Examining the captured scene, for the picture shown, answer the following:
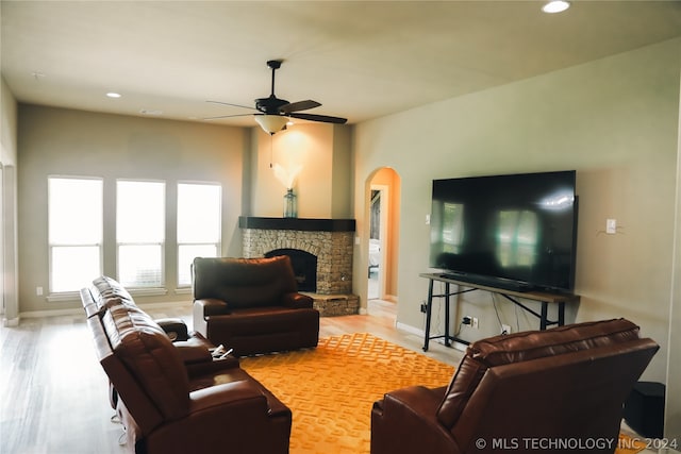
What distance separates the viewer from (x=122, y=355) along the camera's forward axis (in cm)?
202

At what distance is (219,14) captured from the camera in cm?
313

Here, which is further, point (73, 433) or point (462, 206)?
point (462, 206)

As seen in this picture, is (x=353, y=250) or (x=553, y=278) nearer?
(x=553, y=278)

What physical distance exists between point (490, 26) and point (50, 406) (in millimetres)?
4307

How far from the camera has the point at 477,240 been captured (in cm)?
474

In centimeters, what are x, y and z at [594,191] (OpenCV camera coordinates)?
(216, -30, 392)

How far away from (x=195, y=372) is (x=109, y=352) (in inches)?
42.0

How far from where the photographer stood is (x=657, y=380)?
136 inches

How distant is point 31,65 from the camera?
4.42 meters

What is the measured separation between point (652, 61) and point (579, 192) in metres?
1.14

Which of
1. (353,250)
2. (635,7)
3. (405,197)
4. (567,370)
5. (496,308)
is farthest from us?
(353,250)

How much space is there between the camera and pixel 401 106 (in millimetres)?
5895

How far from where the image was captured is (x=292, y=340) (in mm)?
4973

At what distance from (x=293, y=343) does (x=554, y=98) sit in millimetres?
3577

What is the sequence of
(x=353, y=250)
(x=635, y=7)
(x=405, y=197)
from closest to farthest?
(x=635, y=7)
(x=405, y=197)
(x=353, y=250)

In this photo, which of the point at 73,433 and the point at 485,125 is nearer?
the point at 73,433

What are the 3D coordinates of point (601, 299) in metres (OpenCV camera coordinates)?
(2.18, 0.60, 3.84)

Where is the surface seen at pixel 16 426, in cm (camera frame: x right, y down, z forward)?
(-224, 139, 319)

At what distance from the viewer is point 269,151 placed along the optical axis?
7.57m

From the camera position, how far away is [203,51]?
3.90m

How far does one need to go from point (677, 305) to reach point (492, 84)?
276 centimetres

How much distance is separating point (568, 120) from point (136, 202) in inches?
237
